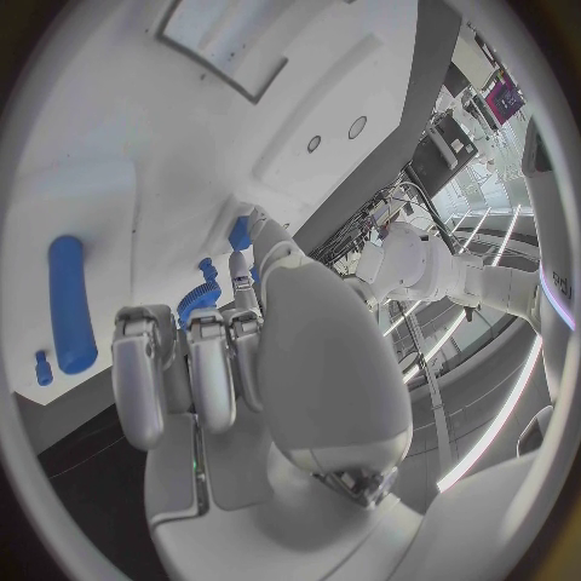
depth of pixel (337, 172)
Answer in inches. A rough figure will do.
6
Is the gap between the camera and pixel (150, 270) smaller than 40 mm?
no
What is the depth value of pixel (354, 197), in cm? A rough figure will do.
34
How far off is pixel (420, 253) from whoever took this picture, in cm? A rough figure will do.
19
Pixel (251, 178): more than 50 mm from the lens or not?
yes
